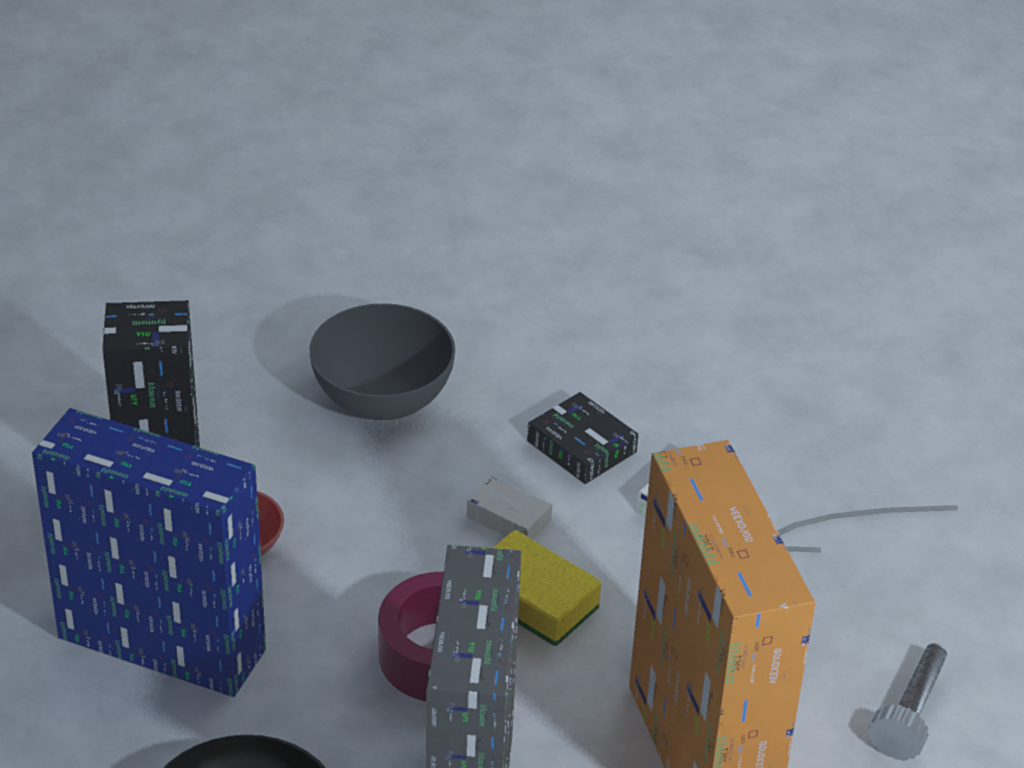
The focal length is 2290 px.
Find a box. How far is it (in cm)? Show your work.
Location: (582, 437)
Edges: (548, 411), (617, 463)
Span in pixels = sqrt((617 - 548)^2 + (463 - 411)^2) = 86 px
Actual span ≈ 8.6 cm
Distance from the camera = focal length * actual span / span in pixels = 2290 * 8.6 / 86 = 229.0 cm
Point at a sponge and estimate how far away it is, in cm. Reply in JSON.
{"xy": [551, 590], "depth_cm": 202.2}
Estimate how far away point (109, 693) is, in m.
1.961
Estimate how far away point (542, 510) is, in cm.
211.6
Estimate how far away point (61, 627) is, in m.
1.994
